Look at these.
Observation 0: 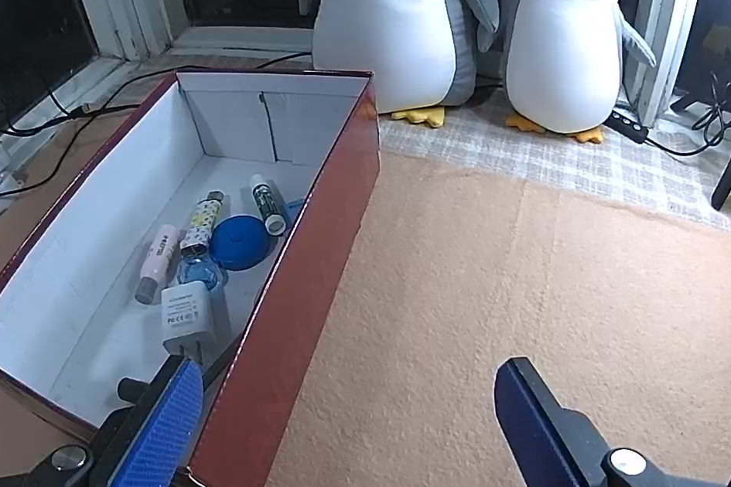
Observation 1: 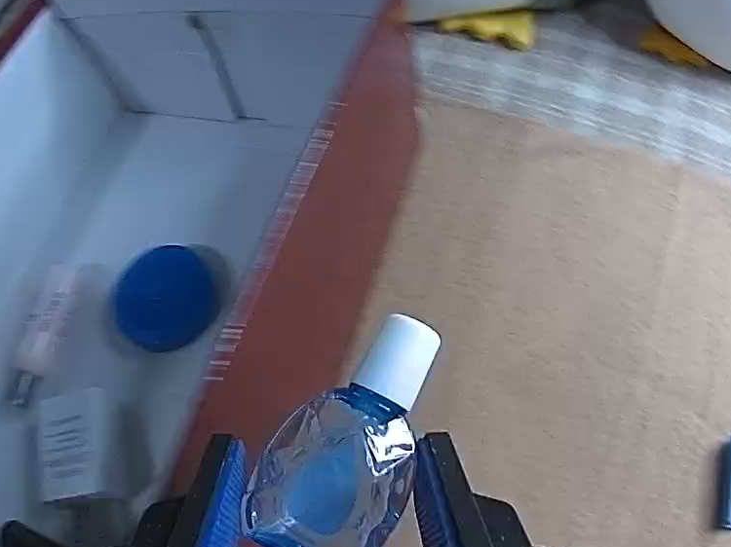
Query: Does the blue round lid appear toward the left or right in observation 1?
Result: left
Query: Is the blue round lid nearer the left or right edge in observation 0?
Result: left
